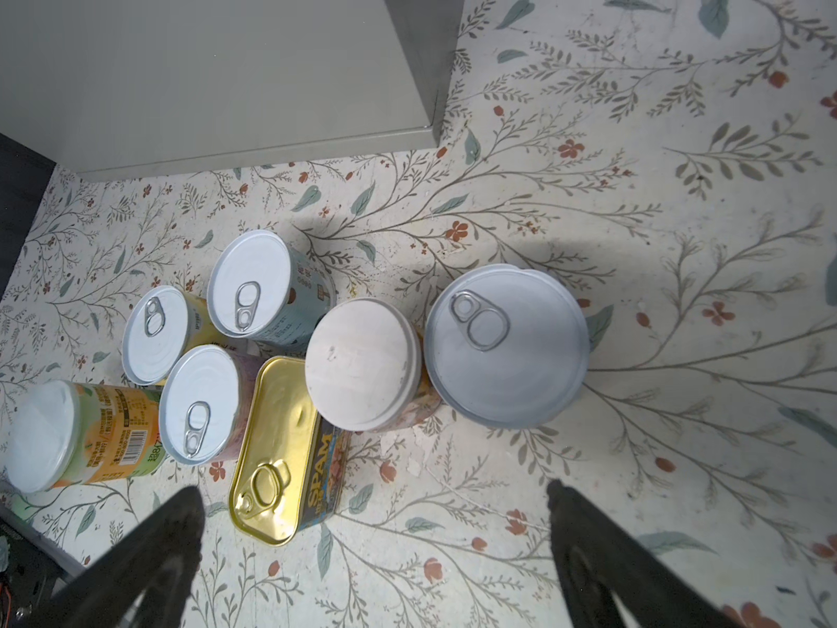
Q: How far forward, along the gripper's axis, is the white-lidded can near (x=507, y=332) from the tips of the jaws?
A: 8.4 cm more.
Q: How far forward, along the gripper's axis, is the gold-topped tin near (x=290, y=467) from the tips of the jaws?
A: 8.9 cm more.
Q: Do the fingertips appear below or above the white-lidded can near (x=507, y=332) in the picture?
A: The fingertips appear below the white-lidded can near (x=507, y=332) in the picture.
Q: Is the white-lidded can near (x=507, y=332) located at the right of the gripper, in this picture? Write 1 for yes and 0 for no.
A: 1
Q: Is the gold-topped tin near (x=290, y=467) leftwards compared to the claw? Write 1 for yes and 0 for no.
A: 1
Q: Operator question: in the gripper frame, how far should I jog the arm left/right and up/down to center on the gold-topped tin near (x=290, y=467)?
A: The gripper should go 5.2 cm to the left and 9.1 cm down.
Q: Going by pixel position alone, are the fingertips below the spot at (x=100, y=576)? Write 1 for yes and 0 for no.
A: 0.
